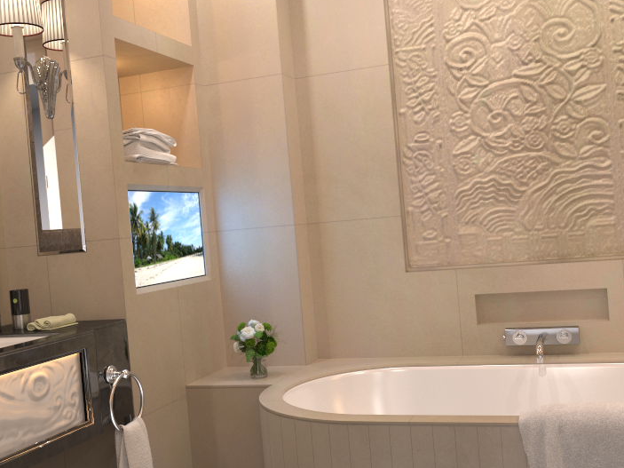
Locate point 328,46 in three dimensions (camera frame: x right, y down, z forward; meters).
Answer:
(0.07, -0.81, 3.41)

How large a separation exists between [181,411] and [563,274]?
160cm

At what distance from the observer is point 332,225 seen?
3.44m

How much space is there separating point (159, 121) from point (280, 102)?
0.55m

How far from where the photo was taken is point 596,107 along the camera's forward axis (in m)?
3.09

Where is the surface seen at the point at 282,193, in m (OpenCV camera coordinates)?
(-0.12, -0.17, 3.35)

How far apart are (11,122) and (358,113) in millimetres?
1402

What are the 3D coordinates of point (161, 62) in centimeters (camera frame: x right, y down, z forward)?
(-62, -71, 327)

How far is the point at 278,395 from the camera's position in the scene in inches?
109

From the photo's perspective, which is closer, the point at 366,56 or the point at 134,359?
the point at 134,359

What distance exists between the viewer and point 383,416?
236 centimetres

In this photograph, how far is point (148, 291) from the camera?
9.51ft

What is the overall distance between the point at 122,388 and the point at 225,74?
4.77 feet

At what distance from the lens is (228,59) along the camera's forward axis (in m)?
3.41

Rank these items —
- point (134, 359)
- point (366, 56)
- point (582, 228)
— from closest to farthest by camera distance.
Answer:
point (134, 359) < point (582, 228) < point (366, 56)

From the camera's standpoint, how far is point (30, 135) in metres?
2.84

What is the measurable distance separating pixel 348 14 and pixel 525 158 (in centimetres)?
97

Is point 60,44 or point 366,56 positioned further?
point 366,56

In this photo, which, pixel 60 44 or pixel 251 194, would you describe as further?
pixel 251 194

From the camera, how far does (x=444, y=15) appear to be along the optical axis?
3.28m

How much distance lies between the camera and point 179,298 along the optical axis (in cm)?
311

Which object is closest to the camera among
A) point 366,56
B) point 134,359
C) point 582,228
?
point 134,359

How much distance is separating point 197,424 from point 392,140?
4.64 ft
